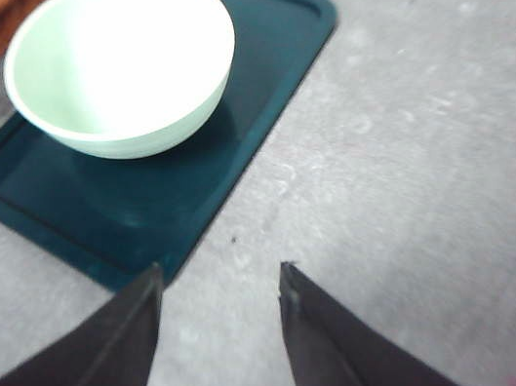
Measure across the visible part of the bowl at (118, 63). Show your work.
Real size ≈ 13.3 cm
Opposite edges: (13, 38), (226, 84)
Size in the image = √((226 - 13)² + (84 - 38)²) = 218 px
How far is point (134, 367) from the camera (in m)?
0.094
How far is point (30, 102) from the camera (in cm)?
25.5
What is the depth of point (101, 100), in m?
0.305
